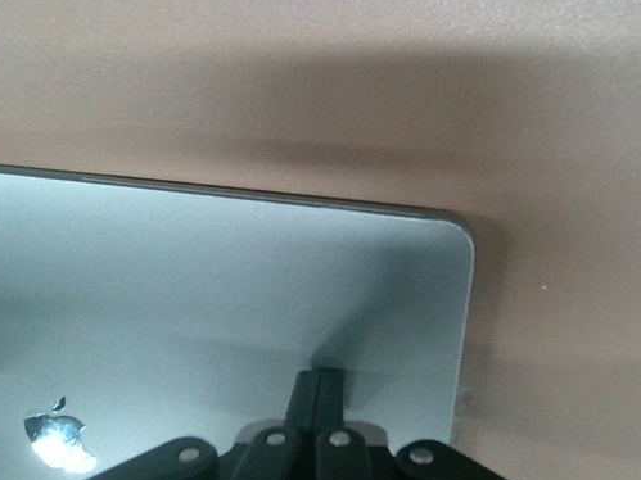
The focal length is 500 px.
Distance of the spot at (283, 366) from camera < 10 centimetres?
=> No
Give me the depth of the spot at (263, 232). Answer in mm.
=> Depth: 154 millimetres.
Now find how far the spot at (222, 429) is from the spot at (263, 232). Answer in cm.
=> I'd say 8.1 centimetres.
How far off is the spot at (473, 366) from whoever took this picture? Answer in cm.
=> The spot at (473, 366) sits about 16.0 centimetres away.
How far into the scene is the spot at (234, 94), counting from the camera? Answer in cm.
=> 14.9 centimetres.
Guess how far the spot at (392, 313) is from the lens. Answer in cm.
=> Close to 15.1 centimetres.
